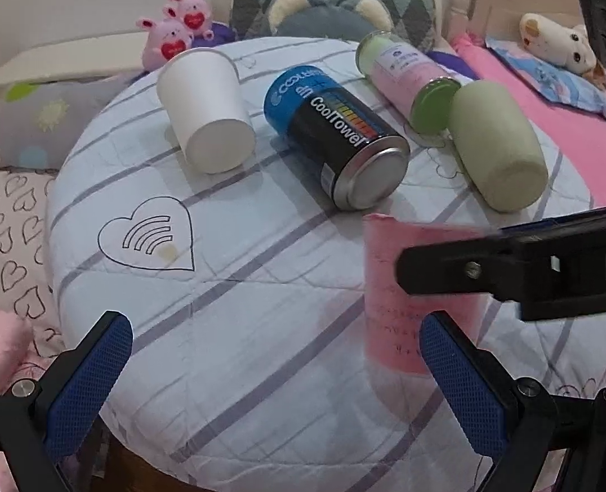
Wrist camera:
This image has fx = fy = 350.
How far is the spot at (101, 341) from where the picture was taken?
=> Estimated at 8.5 centimeters.
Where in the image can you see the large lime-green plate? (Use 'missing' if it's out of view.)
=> missing
distance camera the white paper cup
(Use 'missing' if it's out of view.)
=> Depth: 21.3 centimeters.
